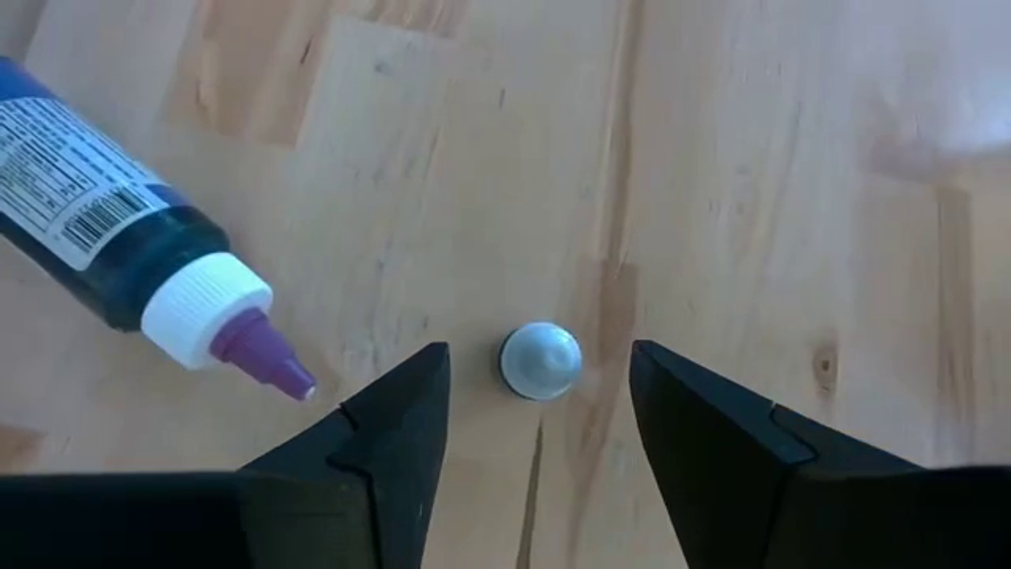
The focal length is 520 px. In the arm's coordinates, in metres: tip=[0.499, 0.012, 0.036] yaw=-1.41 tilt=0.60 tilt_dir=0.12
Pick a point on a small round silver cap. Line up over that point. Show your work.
Small round silver cap: pixel (541, 361)
Going straight down, the gripper lands at: (538, 379)
Gap right in the picture ~ 0.000 m
Gap up in the picture ~ 0.005 m
Picture right, in the arm's axes = (cos(yaw), sin(yaw)) = (cos(-1.41), sin(-1.41)) = (0.160, -0.987)
Picture up, in the arm's axes = (-sin(yaw), cos(yaw)) = (0.987, 0.160)
Move = gap right * picture right + gap up * picture up = 0.000 * (0.160, -0.987) + 0.005 * (0.987, 0.160) = (0.005, 0.001) m
Target = tip + move = (0.499, 0.012) + (0.005, 0.001) = (0.504, 0.013) m
Distance to move = sqrt(0.005**2 + 0.001**2) = 0.005 m
Lined up already (within 0.02 m)? 0.005 < 0.02, so yes
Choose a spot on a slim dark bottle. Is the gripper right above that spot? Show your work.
Slim dark bottle: pixel (95, 198)
Going straight down, the gripper lands at: (538, 379)
Gap right in the picture ~ -0.105 m
Gap up in the picture ~ 0.037 m
Picture right, in the arm's axes = (cos(yaw), sin(yaw)) = (cos(-1.41), sin(-1.41)) = (0.160, -0.987)
Picture up, in the arm's axes = (-sin(yaw), cos(yaw)) = (0.987, 0.160)
Move = gap right * picture right + gap up * picture up = -0.105 * (0.160, -0.987) + 0.037 * (0.987, 0.160) = (0.020, 0.110) m
Target = tip + move = (0.499, 0.012) + (0.020, 0.110) = (0.519, 0.122) m
Distance to move = sqrt(0.020**2 + 0.110**2) = 0.112 m
Lined up (within 0.02 m)? 0.112 >= 0.02, so no
